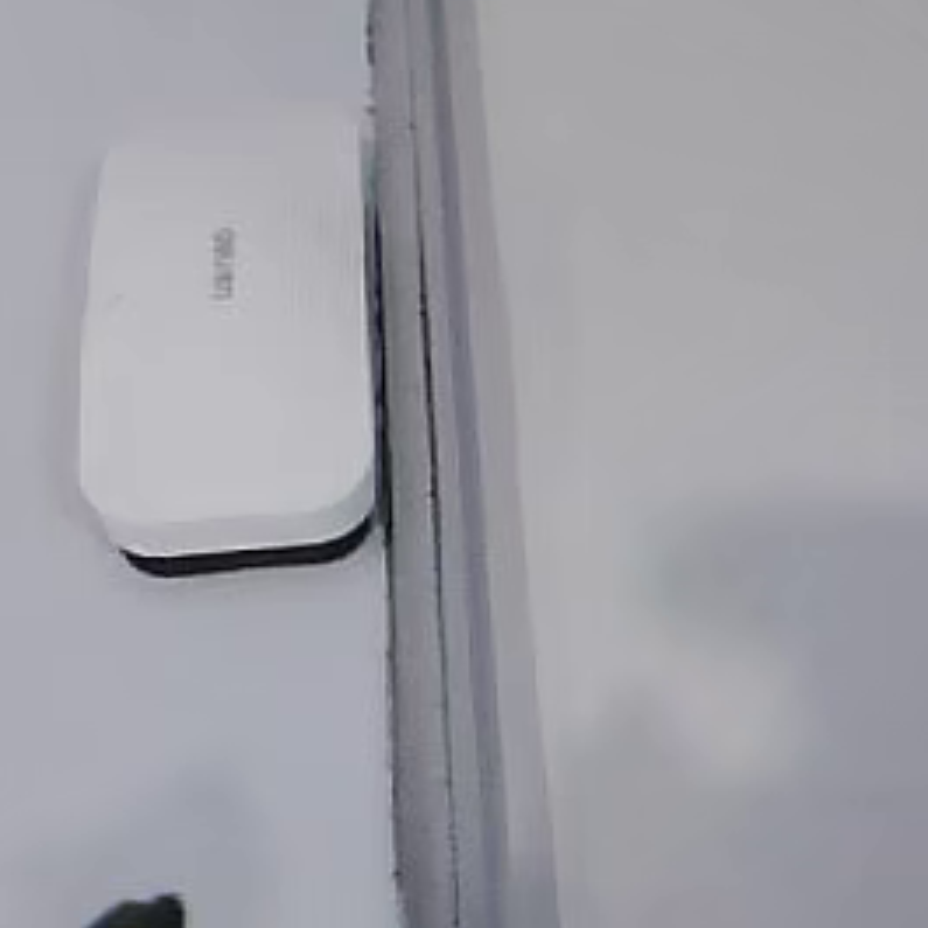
Tell me if the white eraser at <229, 306> is wider than 2 in.
Yep.
